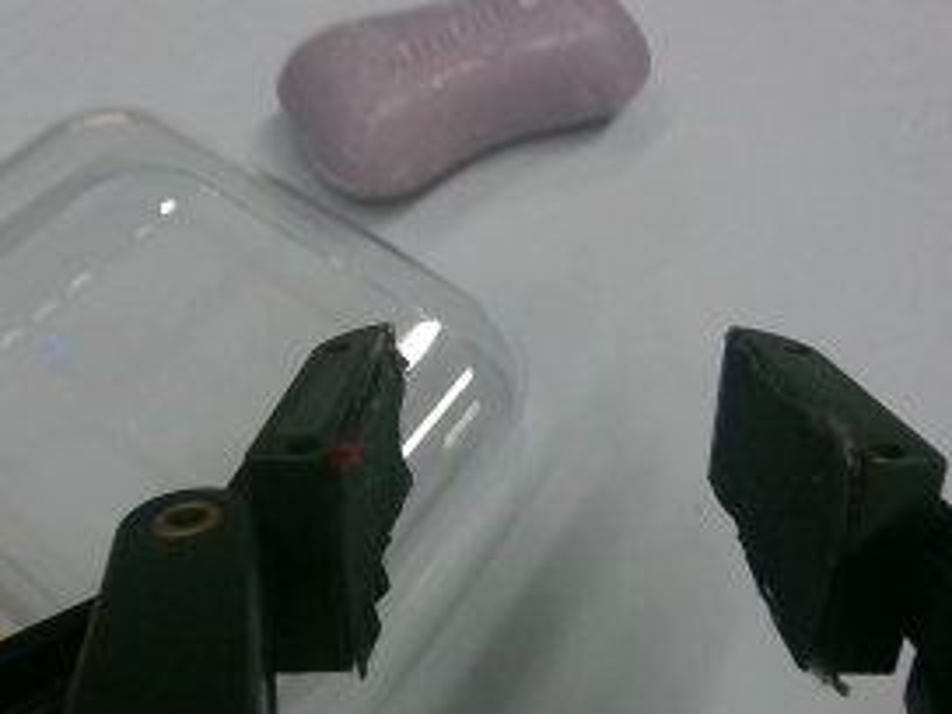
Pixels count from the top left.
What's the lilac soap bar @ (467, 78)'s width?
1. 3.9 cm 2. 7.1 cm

1.

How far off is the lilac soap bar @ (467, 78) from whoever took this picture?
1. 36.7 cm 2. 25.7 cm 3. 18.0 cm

3.

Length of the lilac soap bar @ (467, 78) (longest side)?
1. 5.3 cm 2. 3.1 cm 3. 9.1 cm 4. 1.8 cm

3.

